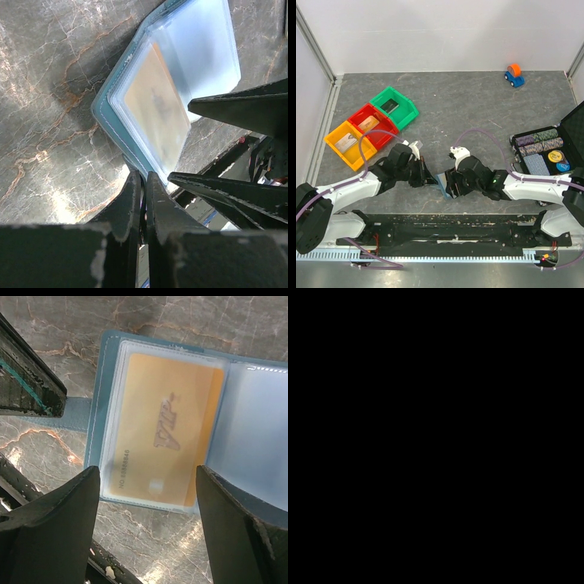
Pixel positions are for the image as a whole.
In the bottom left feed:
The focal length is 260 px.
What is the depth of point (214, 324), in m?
0.155
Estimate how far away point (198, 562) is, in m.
0.180
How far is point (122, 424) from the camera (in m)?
0.152
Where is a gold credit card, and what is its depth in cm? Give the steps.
Position in the image: (163, 440)
Endpoints: (151, 500), (178, 360)
Span in the image = √((178 − 151)² + (500 − 360)²) = 143 px
Physical span ≈ 8.6 cm
Distance = focal length × physical span / span in the image = 260 × 8.6 / 143 = 15.6 cm
